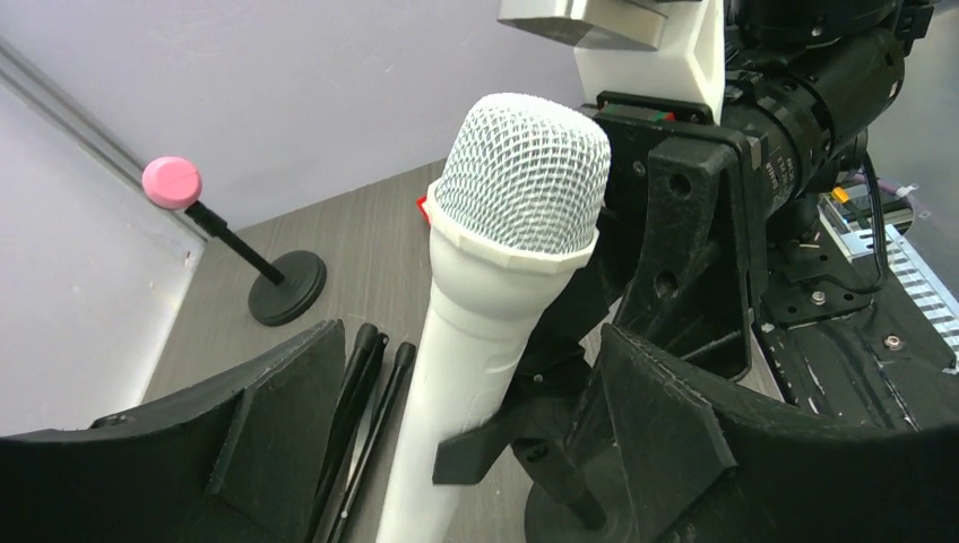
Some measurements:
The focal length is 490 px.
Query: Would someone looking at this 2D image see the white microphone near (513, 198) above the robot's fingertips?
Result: yes
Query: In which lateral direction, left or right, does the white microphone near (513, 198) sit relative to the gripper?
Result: right
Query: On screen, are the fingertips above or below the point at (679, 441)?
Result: above
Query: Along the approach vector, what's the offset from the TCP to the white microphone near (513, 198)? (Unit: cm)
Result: 0.6
